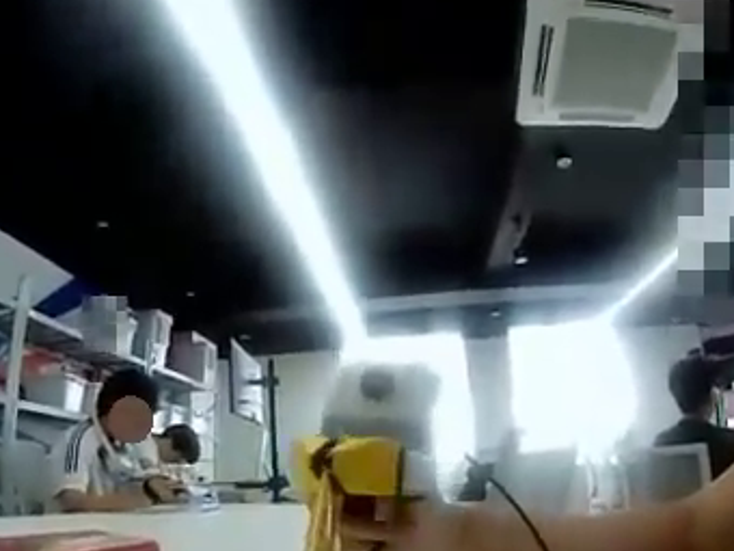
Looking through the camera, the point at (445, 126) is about 106.3 in away.
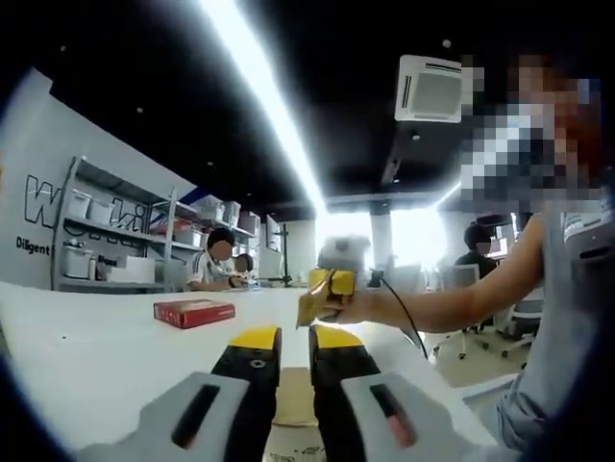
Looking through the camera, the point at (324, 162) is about 136.4 in away.
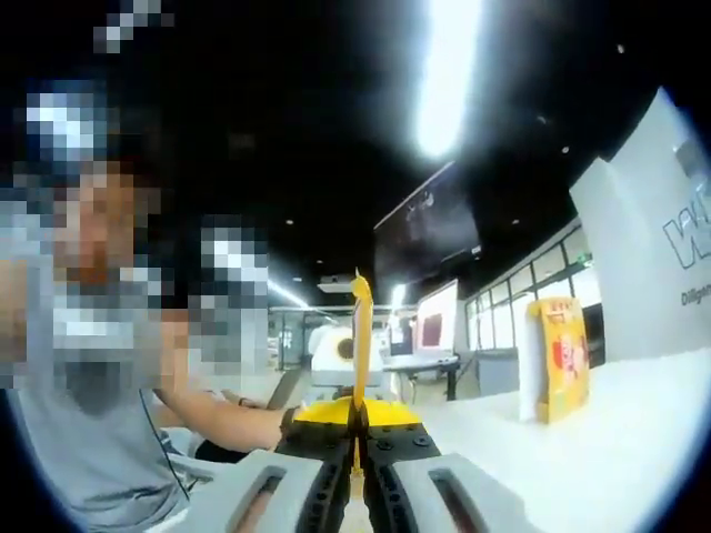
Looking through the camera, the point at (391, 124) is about 65.3 in away.
